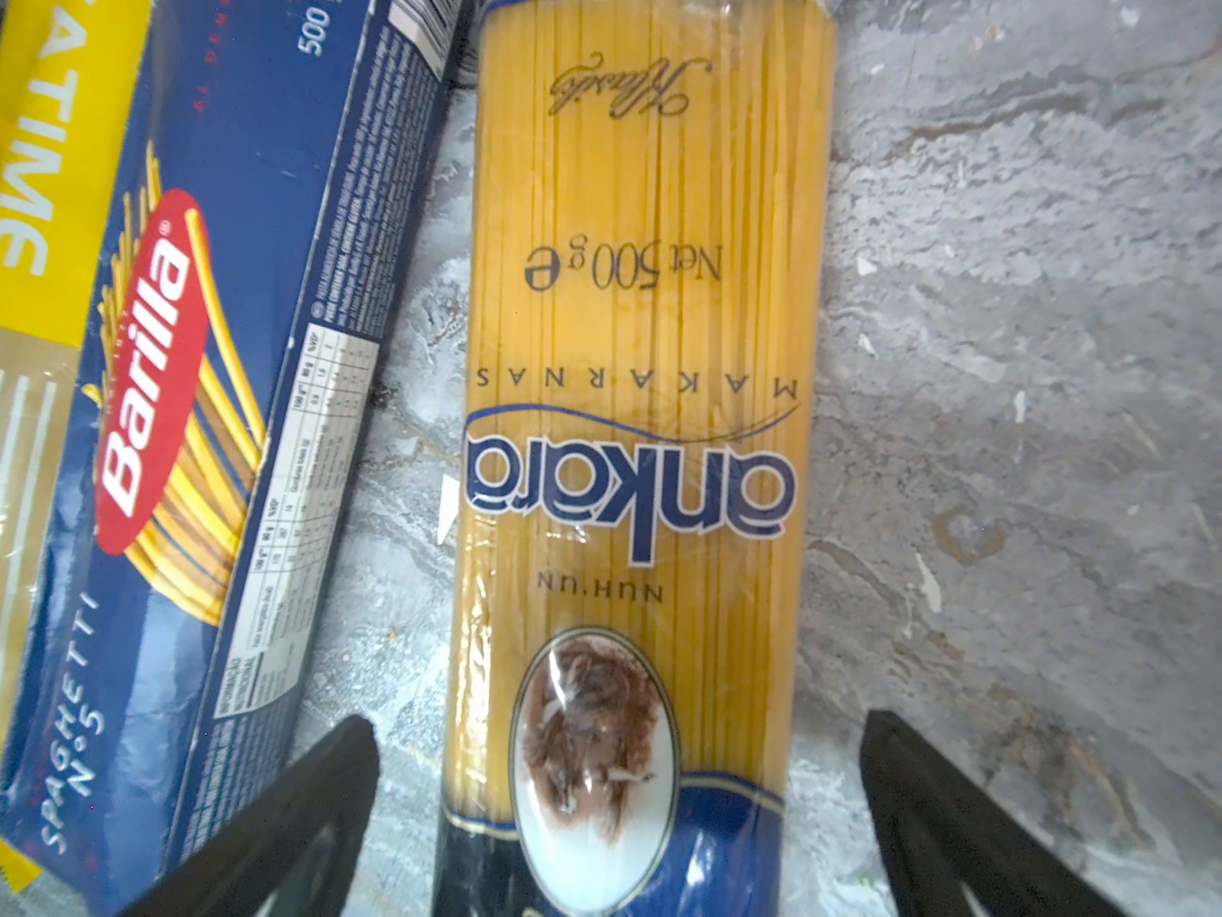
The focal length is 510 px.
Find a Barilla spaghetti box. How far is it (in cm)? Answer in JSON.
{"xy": [289, 97], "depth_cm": 11.6}
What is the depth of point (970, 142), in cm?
11.7
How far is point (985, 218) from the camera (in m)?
0.116
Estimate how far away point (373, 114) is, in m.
0.122
